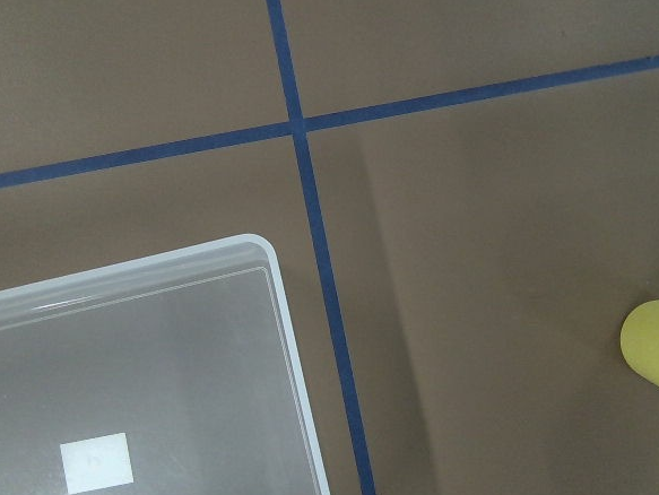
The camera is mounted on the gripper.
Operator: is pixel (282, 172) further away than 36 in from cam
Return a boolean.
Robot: False
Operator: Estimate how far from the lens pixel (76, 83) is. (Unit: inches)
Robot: 14.6 in
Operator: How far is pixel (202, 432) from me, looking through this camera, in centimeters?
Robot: 36.2 cm
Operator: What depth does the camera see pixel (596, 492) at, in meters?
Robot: 0.369 m
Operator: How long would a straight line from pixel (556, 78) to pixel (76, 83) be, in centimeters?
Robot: 34.2 cm
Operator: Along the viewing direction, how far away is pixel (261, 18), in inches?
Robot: 14.8 in
